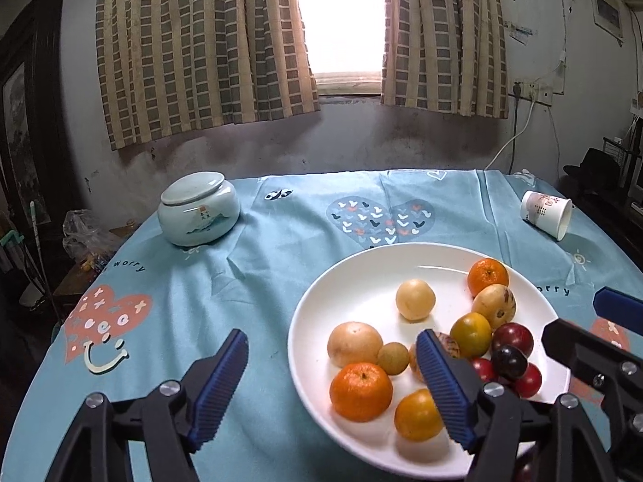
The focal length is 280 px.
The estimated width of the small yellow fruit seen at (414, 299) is 1.5 in.
